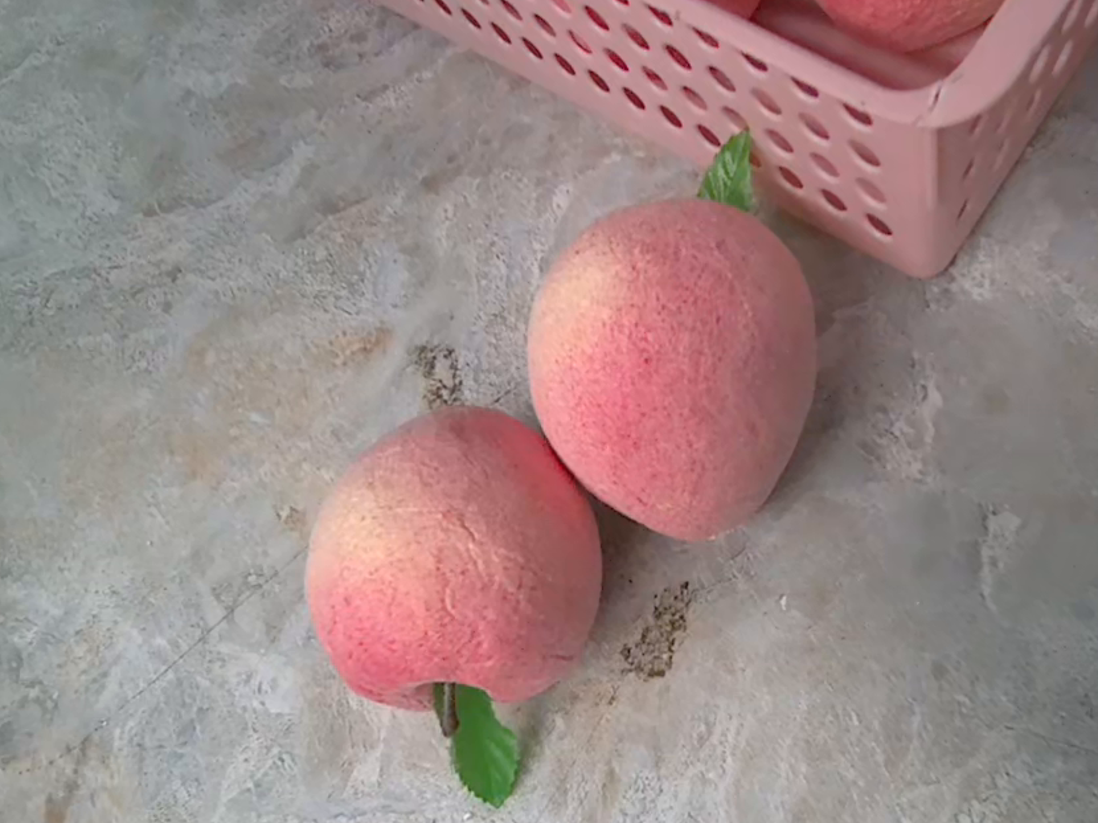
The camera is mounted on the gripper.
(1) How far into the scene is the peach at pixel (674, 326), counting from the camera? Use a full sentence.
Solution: The distance from the camera to the peach at pixel (674, 326) is 19.9 cm.
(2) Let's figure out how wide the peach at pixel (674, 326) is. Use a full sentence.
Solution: In reality, the peach at pixel (674, 326) is 7.0 cm wide.
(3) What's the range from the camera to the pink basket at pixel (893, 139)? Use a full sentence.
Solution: In this image, the depth of the pink basket at pixel (893, 139) is roughly 19.2 cm.
